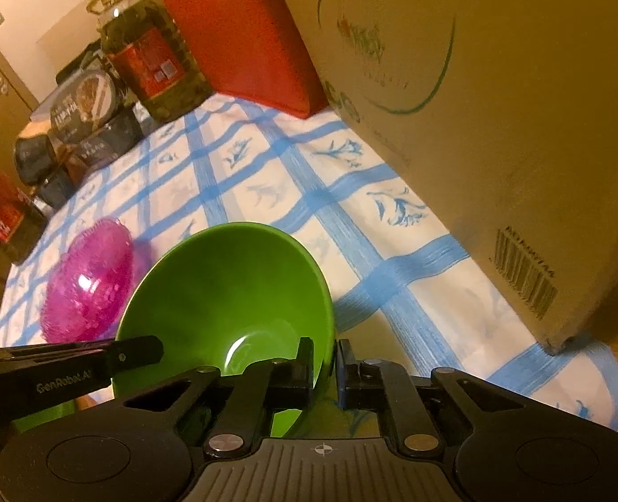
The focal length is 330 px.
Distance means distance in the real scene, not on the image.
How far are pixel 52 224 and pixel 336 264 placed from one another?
71.9 cm

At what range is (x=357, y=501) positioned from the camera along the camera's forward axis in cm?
4.0

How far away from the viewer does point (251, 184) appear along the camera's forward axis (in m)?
0.399

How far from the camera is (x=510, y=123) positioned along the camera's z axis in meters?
0.120

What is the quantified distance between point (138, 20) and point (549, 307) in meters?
0.744

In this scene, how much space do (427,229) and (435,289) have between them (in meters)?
0.061

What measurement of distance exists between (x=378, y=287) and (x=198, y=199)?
27.7cm

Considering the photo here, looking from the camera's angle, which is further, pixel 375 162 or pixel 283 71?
pixel 283 71

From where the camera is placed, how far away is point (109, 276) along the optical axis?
0.337 metres

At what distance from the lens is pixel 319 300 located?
0.533ft

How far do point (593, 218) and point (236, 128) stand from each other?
49.2cm

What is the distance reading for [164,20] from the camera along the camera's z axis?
50.8 cm

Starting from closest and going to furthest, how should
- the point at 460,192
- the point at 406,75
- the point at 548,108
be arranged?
the point at 548,108, the point at 406,75, the point at 460,192

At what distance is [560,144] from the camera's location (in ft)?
0.315

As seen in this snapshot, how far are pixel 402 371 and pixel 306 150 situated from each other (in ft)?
1.126

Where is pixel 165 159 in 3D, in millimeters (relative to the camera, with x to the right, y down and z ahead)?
(-254, -163, 536)

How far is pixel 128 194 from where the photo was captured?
0.520m

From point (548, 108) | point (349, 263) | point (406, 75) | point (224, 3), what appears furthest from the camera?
point (224, 3)

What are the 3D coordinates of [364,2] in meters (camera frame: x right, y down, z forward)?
(0.032, -0.155, 0.163)

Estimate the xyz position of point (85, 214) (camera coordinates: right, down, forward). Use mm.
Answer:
(-448, -78, 557)

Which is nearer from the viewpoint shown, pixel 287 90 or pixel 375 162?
pixel 375 162

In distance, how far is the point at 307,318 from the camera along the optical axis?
183 millimetres

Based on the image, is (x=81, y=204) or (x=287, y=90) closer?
(x=287, y=90)
